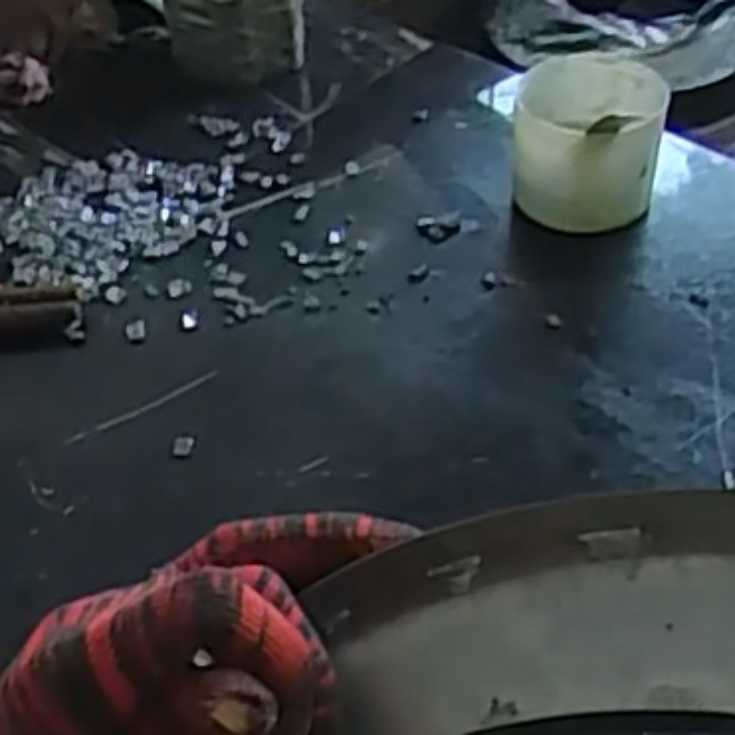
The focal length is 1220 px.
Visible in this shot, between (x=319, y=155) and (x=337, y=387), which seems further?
(x=319, y=155)

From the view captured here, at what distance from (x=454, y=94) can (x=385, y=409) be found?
225 millimetres

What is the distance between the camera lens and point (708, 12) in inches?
52.13

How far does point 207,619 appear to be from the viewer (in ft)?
0.944

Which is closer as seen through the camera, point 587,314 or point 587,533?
point 587,533

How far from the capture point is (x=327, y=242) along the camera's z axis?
0.558 meters

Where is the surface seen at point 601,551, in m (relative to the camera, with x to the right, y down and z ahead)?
(0.067, 0.053, 0.350)

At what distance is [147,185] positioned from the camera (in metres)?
0.594

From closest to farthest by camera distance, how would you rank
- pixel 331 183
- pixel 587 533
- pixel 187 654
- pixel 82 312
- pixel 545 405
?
pixel 187 654 → pixel 587 533 → pixel 545 405 → pixel 82 312 → pixel 331 183

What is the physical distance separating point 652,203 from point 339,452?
0.195 meters

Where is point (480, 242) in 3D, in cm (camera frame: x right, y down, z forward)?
(5.1, -5.6, 55.6)

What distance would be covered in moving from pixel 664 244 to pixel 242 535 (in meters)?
0.277

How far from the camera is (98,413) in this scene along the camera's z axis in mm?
481

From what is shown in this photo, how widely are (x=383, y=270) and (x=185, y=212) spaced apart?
0.103 m

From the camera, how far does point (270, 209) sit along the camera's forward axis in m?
0.581

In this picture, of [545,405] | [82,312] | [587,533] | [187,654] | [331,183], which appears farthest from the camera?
[331,183]

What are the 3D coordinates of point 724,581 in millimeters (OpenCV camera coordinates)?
(98, 59, 334)

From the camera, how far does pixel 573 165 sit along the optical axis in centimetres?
53.3

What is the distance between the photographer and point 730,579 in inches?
13.15

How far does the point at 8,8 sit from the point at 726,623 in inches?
58.27

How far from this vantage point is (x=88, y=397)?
492 millimetres

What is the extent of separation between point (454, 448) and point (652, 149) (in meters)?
0.167

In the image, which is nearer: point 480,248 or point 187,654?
point 187,654
